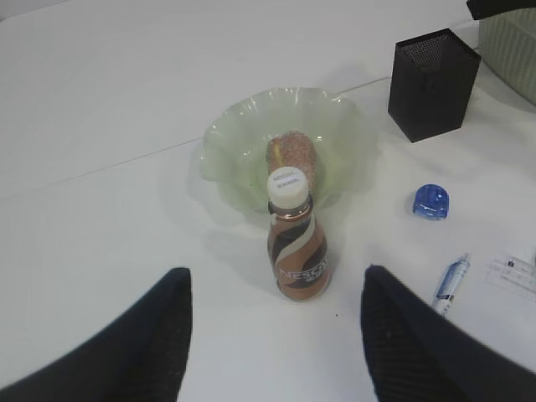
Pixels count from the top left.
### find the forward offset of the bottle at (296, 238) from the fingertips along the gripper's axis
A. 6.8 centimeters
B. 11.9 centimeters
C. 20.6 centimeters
C

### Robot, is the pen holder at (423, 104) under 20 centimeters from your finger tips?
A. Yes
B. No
B

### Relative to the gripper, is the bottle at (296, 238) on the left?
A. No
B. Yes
A

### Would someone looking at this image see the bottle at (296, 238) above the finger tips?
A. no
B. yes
B

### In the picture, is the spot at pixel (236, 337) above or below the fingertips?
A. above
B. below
B

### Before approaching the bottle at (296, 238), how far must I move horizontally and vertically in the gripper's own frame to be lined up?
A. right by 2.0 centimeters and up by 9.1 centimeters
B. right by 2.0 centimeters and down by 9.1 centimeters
B

